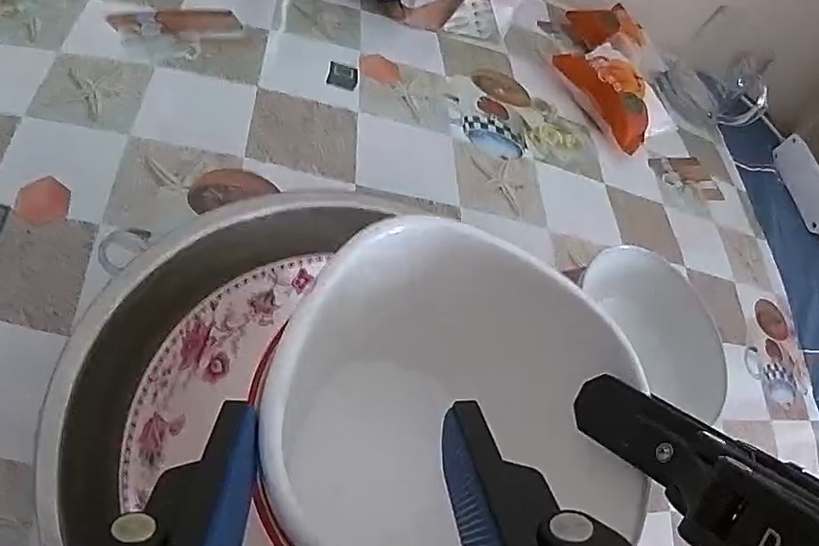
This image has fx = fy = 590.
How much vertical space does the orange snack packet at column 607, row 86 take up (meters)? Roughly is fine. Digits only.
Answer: 0.04
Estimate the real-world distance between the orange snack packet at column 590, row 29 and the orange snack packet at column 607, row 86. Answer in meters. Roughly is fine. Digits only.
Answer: 0.11
